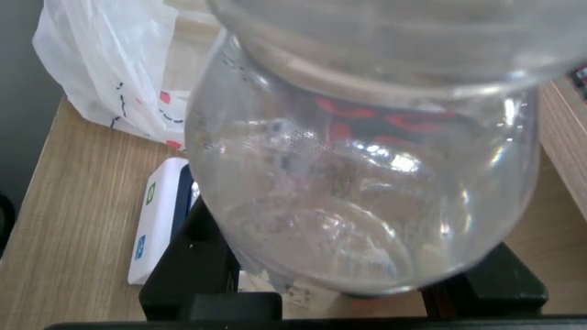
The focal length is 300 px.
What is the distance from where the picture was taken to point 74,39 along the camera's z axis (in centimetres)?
26.5

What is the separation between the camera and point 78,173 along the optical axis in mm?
253

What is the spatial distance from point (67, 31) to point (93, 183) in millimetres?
140

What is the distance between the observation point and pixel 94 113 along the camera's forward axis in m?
0.274

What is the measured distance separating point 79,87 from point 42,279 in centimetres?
16.7

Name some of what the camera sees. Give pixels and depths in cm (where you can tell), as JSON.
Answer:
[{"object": "scanner", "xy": [158, 223], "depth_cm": 22.7}, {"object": "bag", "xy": [116, 63], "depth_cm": 22.2}, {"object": "clear bottle", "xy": [368, 174]}]

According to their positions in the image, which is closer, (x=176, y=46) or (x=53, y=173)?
(x=53, y=173)

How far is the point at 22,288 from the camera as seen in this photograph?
0.642 ft

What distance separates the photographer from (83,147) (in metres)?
0.265

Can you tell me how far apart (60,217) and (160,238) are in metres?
0.083

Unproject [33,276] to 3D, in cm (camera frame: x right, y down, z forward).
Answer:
(-17.7, 7.7, 20.2)

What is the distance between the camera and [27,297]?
7.69 inches

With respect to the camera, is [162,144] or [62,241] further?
[162,144]

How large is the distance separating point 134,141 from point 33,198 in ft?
0.319

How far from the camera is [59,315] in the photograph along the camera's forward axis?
20.0 centimetres

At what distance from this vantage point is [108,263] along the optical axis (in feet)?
0.766

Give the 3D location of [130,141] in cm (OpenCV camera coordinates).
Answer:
(-16.1, -2.2, 29.5)
